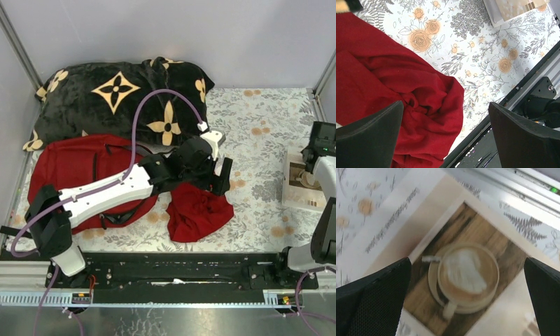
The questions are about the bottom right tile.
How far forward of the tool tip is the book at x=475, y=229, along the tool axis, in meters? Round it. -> 0.06 m
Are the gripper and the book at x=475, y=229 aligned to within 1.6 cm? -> no
